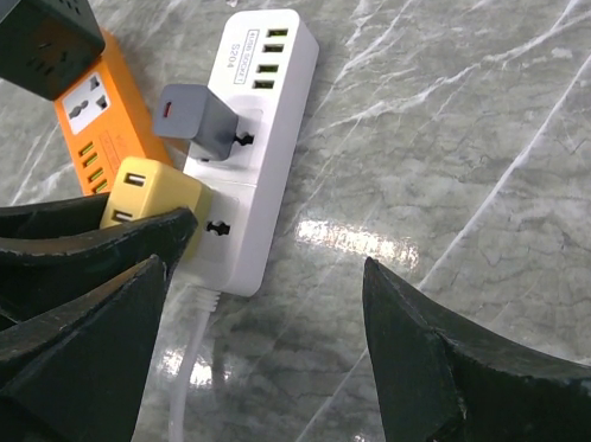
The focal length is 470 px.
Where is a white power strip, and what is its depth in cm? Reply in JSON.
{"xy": [264, 68], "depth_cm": 25.7}
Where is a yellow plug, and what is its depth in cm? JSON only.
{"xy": [151, 187], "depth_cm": 20.6}
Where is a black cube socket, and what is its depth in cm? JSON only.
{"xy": [26, 26], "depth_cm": 27.0}
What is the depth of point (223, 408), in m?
0.250
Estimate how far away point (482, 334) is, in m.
0.088
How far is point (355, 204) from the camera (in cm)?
24.7
